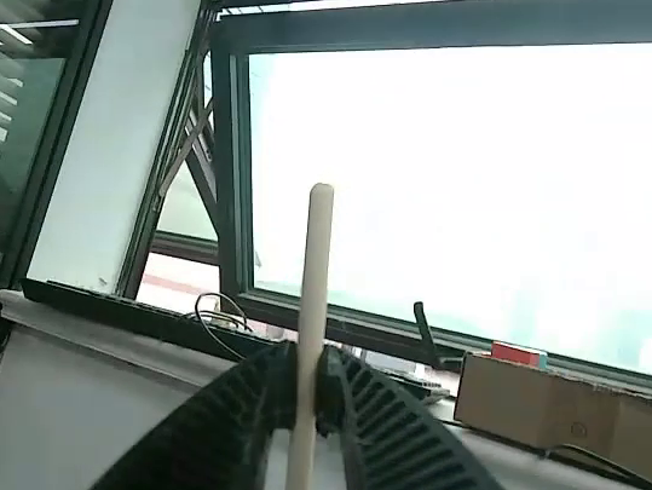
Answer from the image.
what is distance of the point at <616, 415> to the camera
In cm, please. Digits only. 33
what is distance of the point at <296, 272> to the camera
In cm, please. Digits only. 91
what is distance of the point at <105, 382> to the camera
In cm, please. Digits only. 57
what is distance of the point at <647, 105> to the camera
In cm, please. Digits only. 67
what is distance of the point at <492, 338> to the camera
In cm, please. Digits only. 76
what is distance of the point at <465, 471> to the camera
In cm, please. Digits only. 9
